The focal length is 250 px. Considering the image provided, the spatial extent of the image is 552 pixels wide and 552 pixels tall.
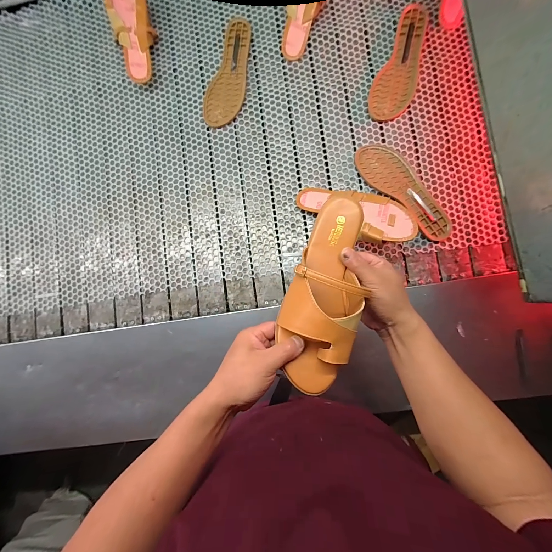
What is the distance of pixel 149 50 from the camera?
1.956 feet

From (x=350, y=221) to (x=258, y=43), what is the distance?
557 mm

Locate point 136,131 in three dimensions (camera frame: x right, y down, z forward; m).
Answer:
(-0.339, -0.349, 0.610)

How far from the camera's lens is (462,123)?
541 millimetres

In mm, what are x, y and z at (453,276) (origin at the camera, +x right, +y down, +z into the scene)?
(373, 1, 529)

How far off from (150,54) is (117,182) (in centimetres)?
31.3

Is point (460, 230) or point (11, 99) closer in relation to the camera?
point (460, 230)

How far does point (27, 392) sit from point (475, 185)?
1114mm

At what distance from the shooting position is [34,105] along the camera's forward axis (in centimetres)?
63.5

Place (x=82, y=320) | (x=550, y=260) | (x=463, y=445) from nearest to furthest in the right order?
(x=463, y=445) < (x=550, y=260) < (x=82, y=320)

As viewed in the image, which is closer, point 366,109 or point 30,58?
point 366,109

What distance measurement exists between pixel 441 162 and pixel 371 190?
0.159 m

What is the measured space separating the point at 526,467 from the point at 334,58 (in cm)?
77.3

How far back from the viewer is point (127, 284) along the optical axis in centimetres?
58.8

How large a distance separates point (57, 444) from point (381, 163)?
981 mm

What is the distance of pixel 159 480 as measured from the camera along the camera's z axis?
0.262 metres

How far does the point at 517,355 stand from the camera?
484 millimetres

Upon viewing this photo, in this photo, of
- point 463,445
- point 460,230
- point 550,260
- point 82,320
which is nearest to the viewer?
point 463,445

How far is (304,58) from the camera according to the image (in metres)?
0.582

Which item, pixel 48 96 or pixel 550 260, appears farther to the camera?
pixel 48 96

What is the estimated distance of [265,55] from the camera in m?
0.588

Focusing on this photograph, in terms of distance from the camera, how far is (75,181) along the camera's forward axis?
2.028 ft

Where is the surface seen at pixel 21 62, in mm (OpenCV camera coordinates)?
(-645, -543, 638)
